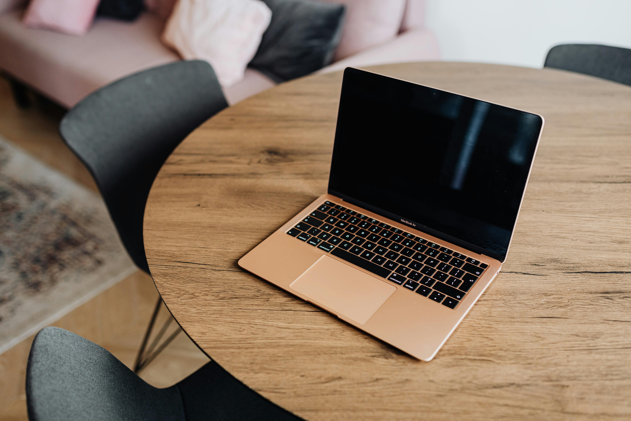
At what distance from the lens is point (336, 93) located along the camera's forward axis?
3.84 feet

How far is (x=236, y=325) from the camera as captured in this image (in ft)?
1.89

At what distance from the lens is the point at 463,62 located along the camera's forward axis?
1.36 meters

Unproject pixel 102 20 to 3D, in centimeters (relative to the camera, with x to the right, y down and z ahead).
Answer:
(-125, -111, 254)

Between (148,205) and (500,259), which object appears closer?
(500,259)

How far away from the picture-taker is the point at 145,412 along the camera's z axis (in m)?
0.64

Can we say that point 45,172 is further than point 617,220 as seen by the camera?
Yes

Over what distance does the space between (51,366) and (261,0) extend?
2.02 m

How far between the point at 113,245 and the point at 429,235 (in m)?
1.50

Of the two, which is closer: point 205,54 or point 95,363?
point 95,363

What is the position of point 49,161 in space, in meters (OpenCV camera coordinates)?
(-1.39, -0.26, 2.26)

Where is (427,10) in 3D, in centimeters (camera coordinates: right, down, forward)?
(57, -101, 220)

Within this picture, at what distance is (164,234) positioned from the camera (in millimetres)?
719

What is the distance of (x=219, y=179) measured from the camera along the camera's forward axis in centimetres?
85

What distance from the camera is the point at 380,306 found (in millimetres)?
586

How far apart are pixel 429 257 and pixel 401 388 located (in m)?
0.22

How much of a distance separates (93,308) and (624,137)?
1.68 metres

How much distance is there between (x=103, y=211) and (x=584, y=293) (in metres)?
1.89

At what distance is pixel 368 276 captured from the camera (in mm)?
632

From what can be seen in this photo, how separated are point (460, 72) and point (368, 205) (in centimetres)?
75

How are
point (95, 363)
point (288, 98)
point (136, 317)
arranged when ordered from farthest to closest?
1. point (136, 317)
2. point (288, 98)
3. point (95, 363)

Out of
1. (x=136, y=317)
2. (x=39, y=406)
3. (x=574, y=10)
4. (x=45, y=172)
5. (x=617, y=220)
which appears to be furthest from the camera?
(x=45, y=172)

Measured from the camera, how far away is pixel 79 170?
2195 mm
